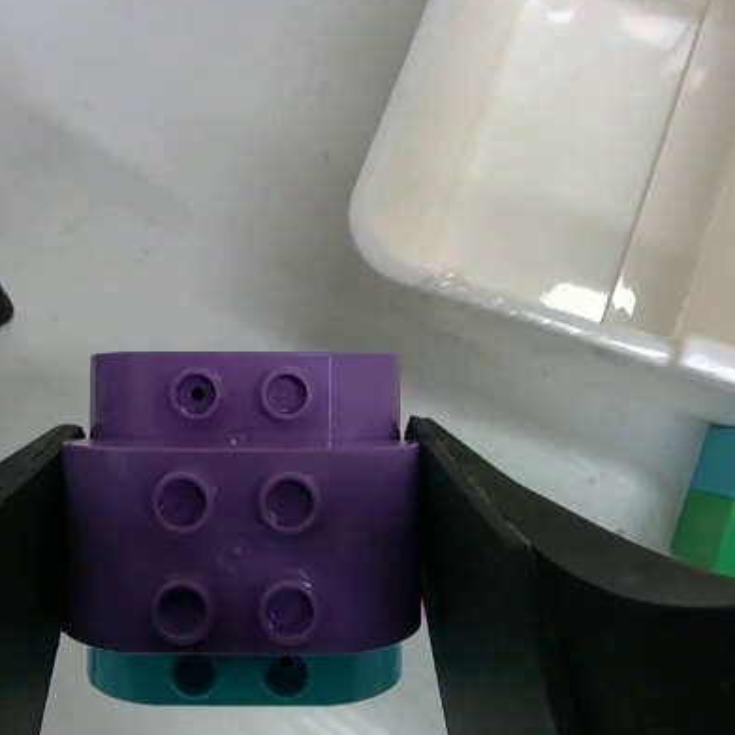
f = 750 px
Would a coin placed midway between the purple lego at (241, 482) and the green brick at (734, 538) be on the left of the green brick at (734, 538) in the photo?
yes
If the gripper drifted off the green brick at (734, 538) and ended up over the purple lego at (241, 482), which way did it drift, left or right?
left
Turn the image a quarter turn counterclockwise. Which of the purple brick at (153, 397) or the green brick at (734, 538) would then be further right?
the green brick
